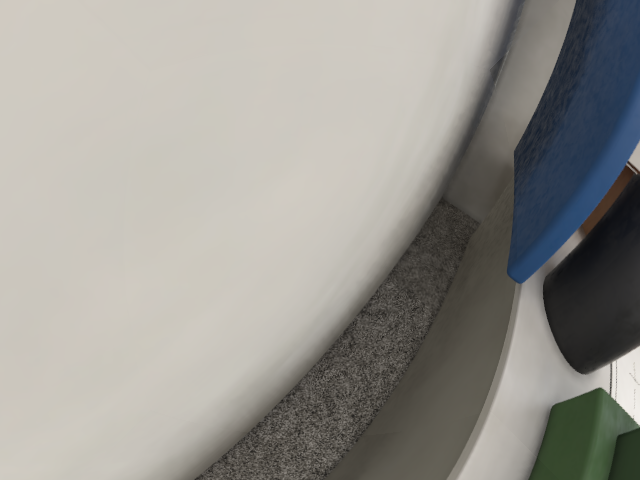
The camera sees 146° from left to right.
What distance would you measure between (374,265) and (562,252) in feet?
2.94

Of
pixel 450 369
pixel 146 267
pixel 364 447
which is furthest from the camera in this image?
pixel 364 447

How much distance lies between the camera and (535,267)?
474 mm

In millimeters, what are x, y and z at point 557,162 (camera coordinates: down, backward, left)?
(-228, -479, -700)

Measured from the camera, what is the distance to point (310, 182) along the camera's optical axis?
128 mm

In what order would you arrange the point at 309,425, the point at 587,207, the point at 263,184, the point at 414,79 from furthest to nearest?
the point at 309,425 → the point at 587,207 → the point at 414,79 → the point at 263,184

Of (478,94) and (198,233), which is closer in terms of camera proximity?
(198,233)

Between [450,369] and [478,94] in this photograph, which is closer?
[478,94]

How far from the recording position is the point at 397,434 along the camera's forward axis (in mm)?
669

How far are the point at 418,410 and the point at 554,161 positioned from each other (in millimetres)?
937

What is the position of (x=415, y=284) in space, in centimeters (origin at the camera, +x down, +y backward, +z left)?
(30.1, -160.1, -64.6)

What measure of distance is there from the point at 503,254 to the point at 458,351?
49.1 cm

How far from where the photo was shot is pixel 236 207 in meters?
0.09

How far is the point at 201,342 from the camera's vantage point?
128 mm

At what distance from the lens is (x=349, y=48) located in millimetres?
84

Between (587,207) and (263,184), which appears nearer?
(263,184)

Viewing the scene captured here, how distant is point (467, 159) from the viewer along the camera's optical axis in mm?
1933

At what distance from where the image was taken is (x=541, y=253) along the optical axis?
447 mm

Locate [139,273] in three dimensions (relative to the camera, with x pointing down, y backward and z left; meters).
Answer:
(0.011, -0.069, 0.060)

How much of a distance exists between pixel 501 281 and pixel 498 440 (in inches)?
25.28

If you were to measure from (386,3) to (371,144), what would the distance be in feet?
0.32

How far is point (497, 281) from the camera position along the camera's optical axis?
82.2 centimetres

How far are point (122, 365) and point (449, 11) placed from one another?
12.39 inches
